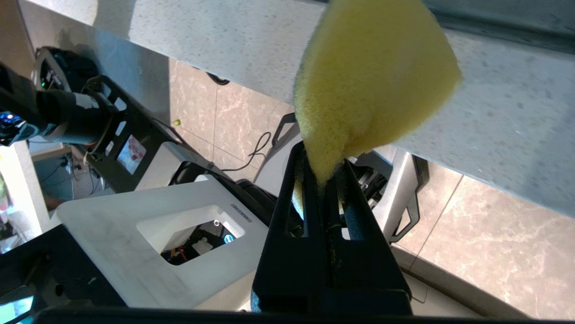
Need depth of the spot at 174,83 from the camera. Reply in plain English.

The spot at 174,83 lies at roughly 1.810 meters from the camera.

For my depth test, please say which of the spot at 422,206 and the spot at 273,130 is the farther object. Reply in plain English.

Between the spot at 422,206 and the spot at 273,130, the one lying at greater depth is the spot at 273,130.

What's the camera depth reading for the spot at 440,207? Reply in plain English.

Seen from the camera, the spot at 440,207 lies at a depth of 1.172 meters.

